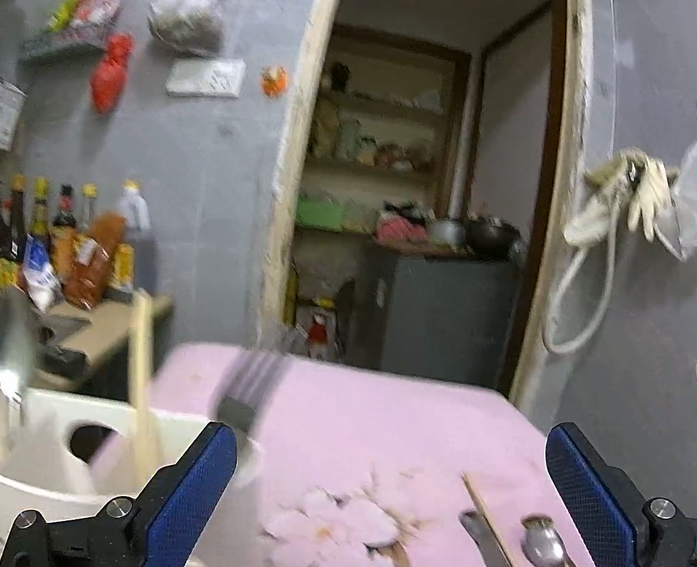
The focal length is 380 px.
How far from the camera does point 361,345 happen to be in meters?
1.539

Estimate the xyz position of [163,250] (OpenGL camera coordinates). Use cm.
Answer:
(-42.1, 8.1, -79.3)

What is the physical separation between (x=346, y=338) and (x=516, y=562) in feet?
5.352

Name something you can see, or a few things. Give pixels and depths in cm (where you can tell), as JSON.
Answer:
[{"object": "kitchen counter", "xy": [99, 328], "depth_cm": 55.7}, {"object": "spoon", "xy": [552, 557], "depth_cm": 19.8}, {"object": "hose", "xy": [611, 257], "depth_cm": 74.5}, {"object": "metal ladle", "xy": [12, 352]}, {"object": "white utensil holder", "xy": [56, 478]}, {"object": "pink flowered tablecloth", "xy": [373, 434], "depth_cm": 37.5}]

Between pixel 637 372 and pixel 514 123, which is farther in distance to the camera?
pixel 514 123

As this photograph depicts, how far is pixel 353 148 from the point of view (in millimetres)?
2051

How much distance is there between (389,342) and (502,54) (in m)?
1.576

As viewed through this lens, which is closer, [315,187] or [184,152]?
[184,152]

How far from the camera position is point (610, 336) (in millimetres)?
808

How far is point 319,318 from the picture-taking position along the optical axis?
1869mm

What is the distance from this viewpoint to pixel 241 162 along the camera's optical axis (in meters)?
0.786

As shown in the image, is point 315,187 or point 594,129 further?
point 315,187

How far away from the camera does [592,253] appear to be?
881 millimetres

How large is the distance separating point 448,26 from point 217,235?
192.8 cm

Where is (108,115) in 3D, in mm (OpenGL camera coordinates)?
(-579, 410, -714)

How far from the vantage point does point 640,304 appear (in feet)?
2.335

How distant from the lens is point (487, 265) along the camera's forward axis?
4.241 ft

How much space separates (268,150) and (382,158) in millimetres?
1417
